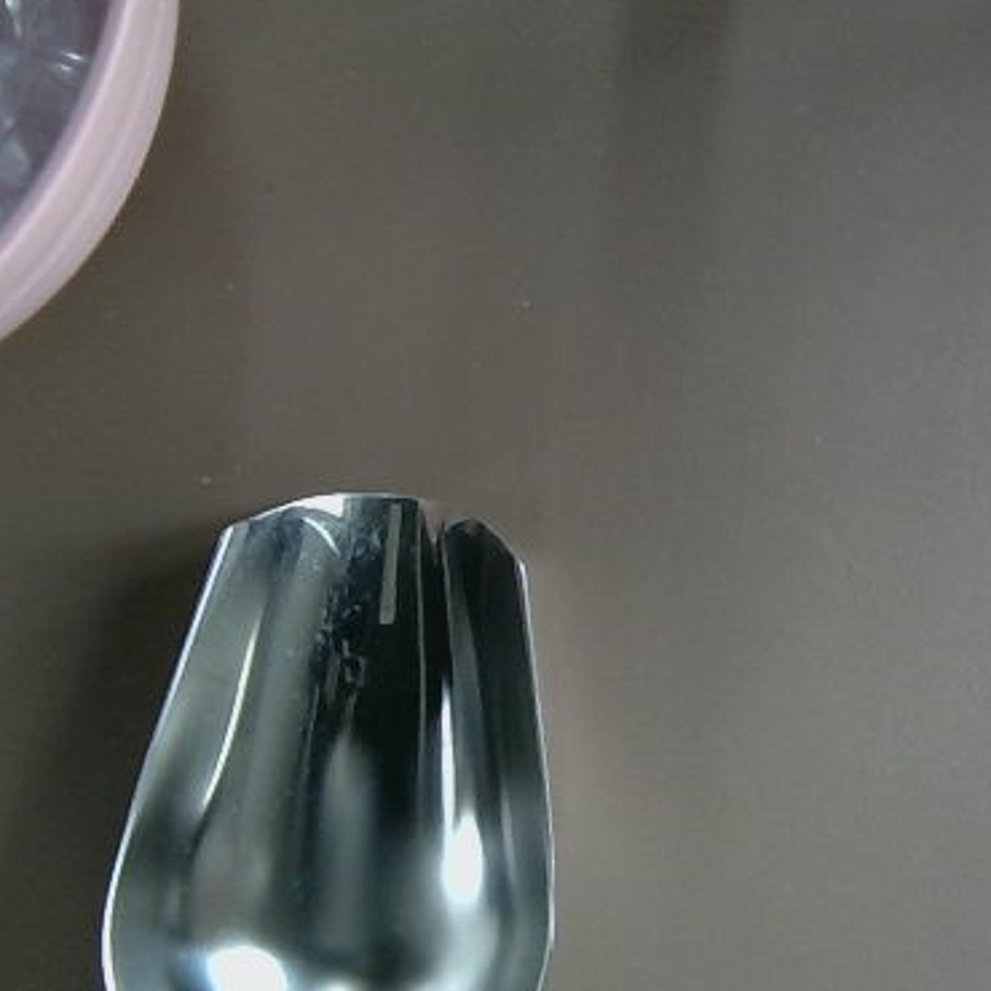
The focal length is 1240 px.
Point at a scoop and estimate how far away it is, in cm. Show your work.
Location: (330, 917)
Edge pixels: (129, 823), (550, 938)
Apparent span = √((550 - 129)² + (938 - 823)²) = 436 px
Real span ≈ 9.9 cm
Depth = focal length · real span / apparent span = 1240 · 9.9 / 436 = 28.2 cm
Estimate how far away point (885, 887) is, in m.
0.326
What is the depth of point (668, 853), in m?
0.322
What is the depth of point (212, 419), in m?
0.306
